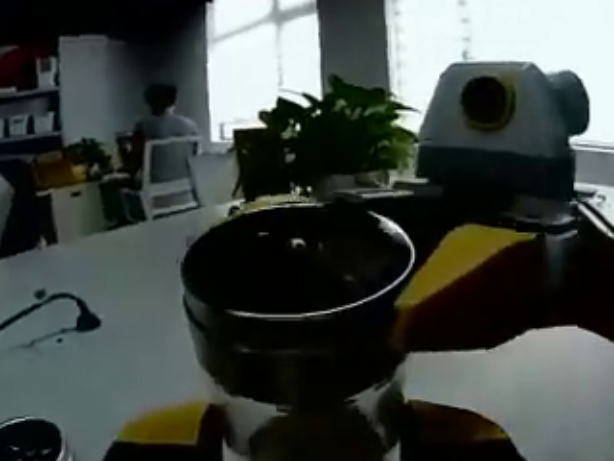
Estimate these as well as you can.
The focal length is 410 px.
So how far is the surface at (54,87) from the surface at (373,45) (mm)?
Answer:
~3790mm
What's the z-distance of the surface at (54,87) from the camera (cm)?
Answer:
396.4cm from the camera.
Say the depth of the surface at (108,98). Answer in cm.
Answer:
The surface at (108,98) sits about 454.2cm away.
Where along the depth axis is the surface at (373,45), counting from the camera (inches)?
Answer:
The camera is 102.2in from the surface at (373,45).
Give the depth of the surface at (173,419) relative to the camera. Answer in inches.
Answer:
Depth: 3.7in.
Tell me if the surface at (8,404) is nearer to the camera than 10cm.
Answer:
Nope.
